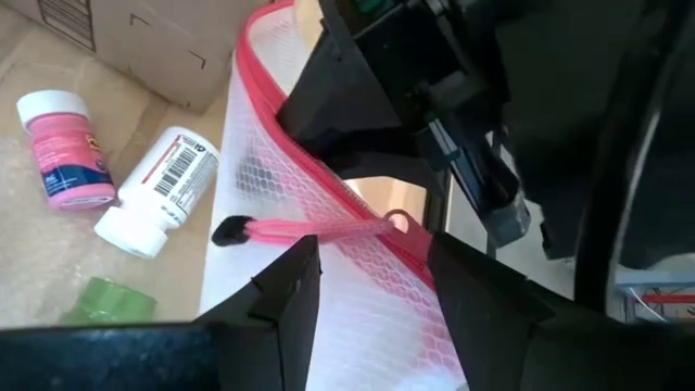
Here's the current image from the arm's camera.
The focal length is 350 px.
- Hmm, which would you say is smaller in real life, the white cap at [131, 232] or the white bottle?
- the white cap
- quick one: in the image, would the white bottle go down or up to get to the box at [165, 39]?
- up
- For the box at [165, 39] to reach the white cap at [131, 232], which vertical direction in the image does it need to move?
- down
